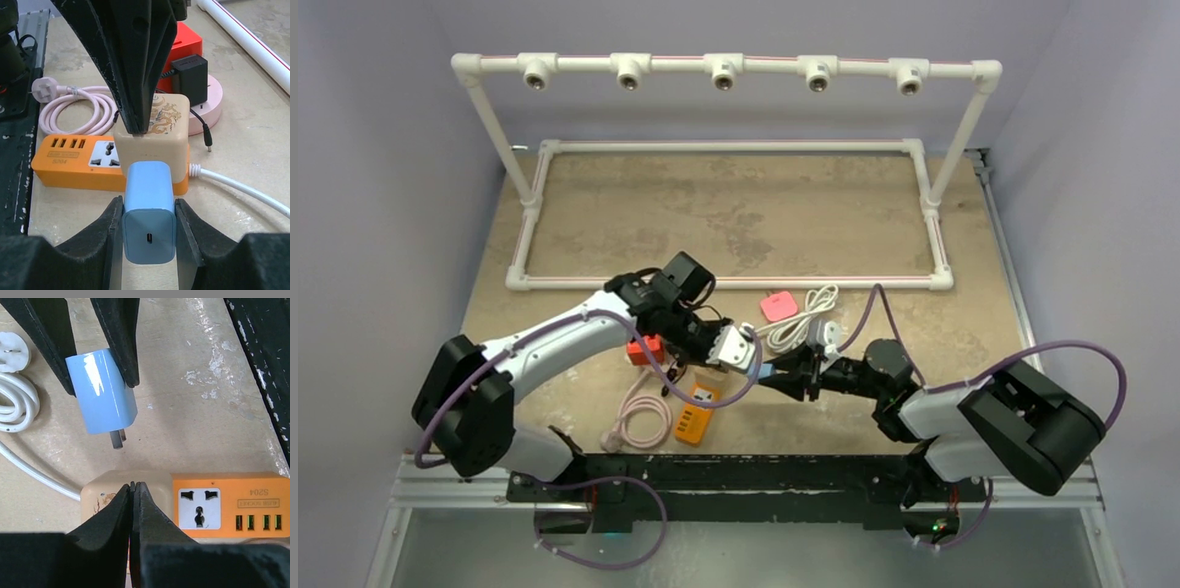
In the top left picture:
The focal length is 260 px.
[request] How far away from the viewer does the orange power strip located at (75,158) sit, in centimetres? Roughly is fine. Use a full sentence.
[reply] The distance from the camera to the orange power strip located at (75,158) is 26 centimetres.
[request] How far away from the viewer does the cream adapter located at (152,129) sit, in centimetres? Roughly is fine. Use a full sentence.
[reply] The distance from the camera to the cream adapter located at (152,129) is 20 centimetres.
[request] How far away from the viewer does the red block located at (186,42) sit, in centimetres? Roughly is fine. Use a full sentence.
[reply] The distance from the camera to the red block located at (186,42) is 28 centimetres.
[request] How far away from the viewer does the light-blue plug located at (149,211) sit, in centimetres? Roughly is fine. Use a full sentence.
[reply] The distance from the camera to the light-blue plug located at (149,211) is 13 centimetres.
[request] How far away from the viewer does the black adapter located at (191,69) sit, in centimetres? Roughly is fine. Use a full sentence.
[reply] The distance from the camera to the black adapter located at (191,69) is 27 centimetres.
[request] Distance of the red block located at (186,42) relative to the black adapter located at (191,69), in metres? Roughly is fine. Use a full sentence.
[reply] The red block located at (186,42) lies at a distance from the black adapter located at (191,69) of about 0.04 metres.
